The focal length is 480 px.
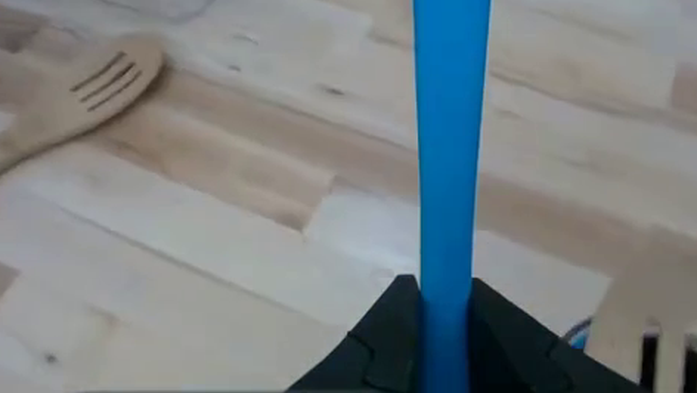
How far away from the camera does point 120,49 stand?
374 mm

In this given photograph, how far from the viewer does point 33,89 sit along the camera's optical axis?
36.7 cm

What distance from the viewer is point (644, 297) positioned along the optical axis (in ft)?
0.44

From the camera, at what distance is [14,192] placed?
1.086 ft

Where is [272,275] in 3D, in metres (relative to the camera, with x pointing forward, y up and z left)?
(0.287, -0.047, 0.044)

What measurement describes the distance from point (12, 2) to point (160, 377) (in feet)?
1.07

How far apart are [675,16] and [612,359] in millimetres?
317

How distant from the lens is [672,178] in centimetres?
28.3

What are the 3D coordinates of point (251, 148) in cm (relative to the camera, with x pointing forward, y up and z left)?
(32.6, 3.1, 6.3)

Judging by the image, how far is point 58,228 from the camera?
316 millimetres

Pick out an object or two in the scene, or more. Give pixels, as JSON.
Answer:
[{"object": "wooden slotted turner", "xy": [690, 333]}]

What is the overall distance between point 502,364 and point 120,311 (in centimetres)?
27.3

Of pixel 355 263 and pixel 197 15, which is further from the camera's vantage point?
pixel 197 15

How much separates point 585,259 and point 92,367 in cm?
28.6

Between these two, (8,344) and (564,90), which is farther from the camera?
(564,90)

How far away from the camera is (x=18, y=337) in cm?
28.8

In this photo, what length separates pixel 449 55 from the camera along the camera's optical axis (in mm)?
80

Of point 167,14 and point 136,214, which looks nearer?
point 136,214
